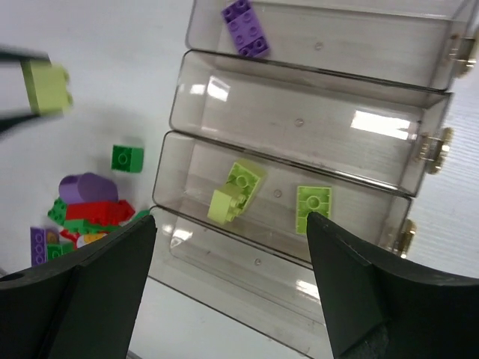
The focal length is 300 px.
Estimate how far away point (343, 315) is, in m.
0.096
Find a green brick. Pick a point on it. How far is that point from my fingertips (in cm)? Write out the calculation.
Where the fingertips would meet: pixel (230, 219), depth ≈ 14.9 cm
Green brick: pixel (127, 158), depth ≈ 36.1 cm
Forward = object depth − fingertip depth = 36.1 − 14.9 = 21.2 cm
Right of the fingertips ≈ -13.3 cm
Down from the fingertips ≈ -4.7 cm
Straight-line distance = √(forward² + right² + down²) = √(21.2² + (-13.3)² + (-4.7)²) = 25.5 cm
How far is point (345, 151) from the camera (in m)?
0.294
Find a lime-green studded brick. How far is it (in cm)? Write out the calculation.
Location: (313, 198)
Edge pixels: (297, 209), (330, 211)
Span in pixels = √((330 − 297)² + (211 − 209)²) = 33 px
Actual span ≈ 3.2 cm
Distance = focal length × actual span ÷ span in pixels = 300 × 3.2 ÷ 33 = 29.1 cm
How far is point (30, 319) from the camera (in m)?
0.062
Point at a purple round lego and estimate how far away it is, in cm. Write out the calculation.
Location: (87, 187)
Edge pixels: (87, 173), (89, 202)
Span in pixels = √((89 − 87)² + (202 − 173)²) = 29 px
Actual span ≈ 3.5 cm
Distance = focal length × actual span ÷ span in pixels = 300 × 3.5 ÷ 29 = 36.2 cm
